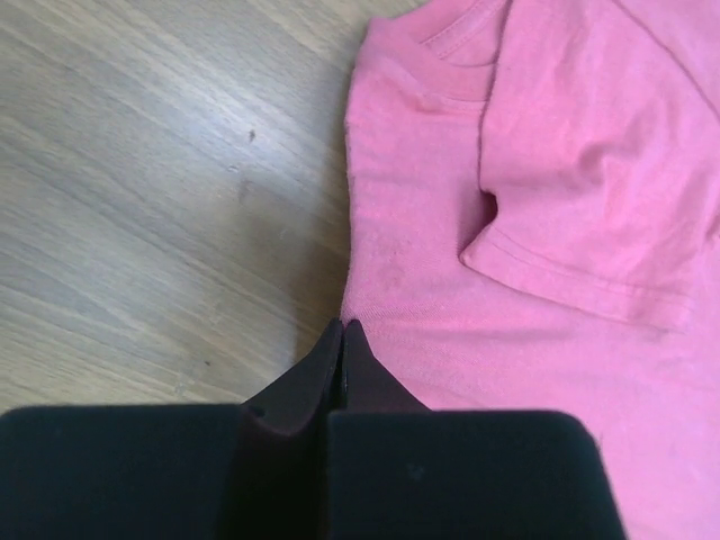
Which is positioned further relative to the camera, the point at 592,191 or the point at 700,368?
the point at 700,368

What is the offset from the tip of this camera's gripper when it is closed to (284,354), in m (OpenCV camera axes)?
(-0.035, 0.024, 0.077)

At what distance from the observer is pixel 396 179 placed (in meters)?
0.216

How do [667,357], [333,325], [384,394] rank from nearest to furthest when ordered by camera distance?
[384,394], [333,325], [667,357]

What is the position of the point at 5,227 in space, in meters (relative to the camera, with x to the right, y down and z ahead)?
(-0.152, -0.021, 0.185)

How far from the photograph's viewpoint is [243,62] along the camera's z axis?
0.195 meters

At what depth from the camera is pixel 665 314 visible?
27.2 cm

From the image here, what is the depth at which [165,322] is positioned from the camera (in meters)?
0.208

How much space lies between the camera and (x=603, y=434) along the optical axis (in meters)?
0.285

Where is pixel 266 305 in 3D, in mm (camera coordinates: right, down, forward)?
(-48, 14, 219)

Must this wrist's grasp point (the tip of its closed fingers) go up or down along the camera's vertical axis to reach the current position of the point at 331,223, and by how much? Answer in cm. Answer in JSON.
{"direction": "up", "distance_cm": 4.3}

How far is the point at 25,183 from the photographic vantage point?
0.601 feet

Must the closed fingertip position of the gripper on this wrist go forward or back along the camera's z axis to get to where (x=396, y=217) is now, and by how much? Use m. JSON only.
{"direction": "forward", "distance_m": 0.067}

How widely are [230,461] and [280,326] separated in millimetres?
191

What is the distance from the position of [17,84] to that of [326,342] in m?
0.171

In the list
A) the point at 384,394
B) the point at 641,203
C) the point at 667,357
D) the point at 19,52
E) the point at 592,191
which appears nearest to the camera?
the point at 384,394

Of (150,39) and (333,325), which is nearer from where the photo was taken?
(333,325)

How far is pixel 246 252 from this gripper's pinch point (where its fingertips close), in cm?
8.4

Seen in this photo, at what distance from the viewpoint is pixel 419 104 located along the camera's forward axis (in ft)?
0.701

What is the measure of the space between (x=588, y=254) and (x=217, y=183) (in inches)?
8.01

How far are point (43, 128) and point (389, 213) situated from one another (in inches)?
6.02

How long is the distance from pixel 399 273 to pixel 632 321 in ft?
0.529

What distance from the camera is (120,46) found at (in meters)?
0.182

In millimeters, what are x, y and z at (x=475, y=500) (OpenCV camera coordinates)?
(8, 15, 30)

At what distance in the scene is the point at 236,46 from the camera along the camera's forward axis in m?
0.193

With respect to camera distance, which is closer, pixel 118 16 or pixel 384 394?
pixel 384 394

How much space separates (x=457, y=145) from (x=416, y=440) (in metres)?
0.212
